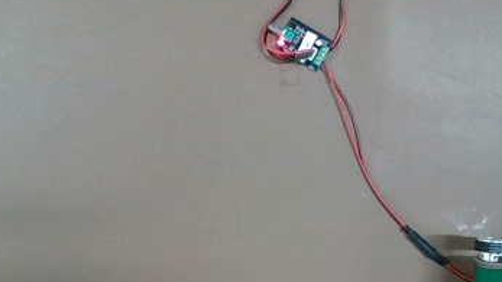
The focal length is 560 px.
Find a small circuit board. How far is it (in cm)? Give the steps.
Pixel: (300, 39)
Edges: (282, 31), (325, 57)
Size in pixels = sqrt((325 - 282)^2 + (57 - 31)^2) = 50 px
Actual size: about 4.9 cm
Depth = focal length * actual size / size in pixels = 560 * 4.9 / 50 = 54.9 cm
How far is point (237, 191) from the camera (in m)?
0.585
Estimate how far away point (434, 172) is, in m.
0.588
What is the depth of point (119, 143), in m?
0.577
